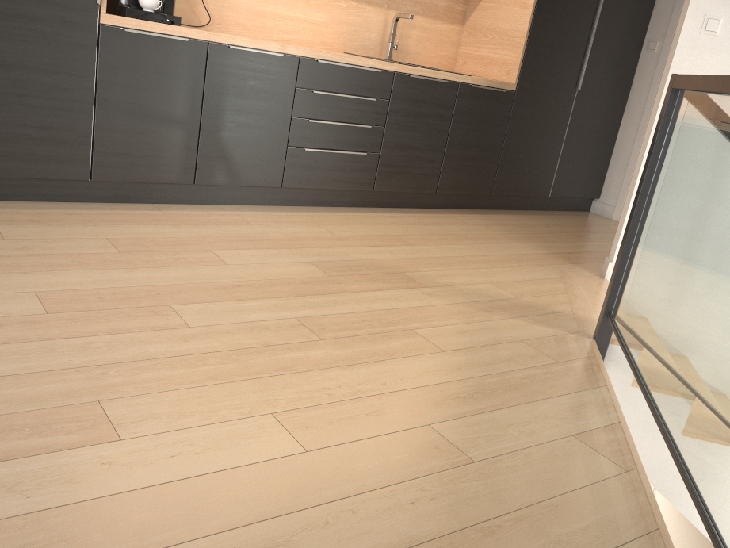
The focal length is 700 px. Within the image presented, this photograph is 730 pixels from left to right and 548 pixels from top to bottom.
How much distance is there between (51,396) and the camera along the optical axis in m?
1.66

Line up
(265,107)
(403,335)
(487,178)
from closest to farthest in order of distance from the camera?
1. (403,335)
2. (265,107)
3. (487,178)

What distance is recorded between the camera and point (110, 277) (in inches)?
96.3

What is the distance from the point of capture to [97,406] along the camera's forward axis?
1.66 metres

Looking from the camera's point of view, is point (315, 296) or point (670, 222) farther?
point (315, 296)

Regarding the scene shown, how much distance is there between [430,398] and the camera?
2003 millimetres

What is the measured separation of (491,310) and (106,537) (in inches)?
73.9

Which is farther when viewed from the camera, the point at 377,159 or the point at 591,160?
the point at 591,160

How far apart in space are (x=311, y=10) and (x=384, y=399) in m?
2.97

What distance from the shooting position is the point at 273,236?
130 inches

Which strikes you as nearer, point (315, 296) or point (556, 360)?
point (556, 360)

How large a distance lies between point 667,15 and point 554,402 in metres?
3.93

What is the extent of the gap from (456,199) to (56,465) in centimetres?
357

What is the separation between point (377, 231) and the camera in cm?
374

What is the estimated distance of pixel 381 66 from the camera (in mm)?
3906

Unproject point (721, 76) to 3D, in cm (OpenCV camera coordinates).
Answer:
(97, -54, 193)

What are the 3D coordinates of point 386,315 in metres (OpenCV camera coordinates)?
(0.08, 0.15, 2.57)

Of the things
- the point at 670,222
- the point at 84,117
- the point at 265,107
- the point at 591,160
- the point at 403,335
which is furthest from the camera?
the point at 591,160

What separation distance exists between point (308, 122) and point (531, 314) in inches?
64.7

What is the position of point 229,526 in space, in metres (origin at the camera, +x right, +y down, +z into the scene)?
(-0.26, 0.48, 1.35)

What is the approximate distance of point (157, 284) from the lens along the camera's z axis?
247cm

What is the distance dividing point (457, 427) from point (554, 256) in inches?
88.0

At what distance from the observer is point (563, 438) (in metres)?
1.92
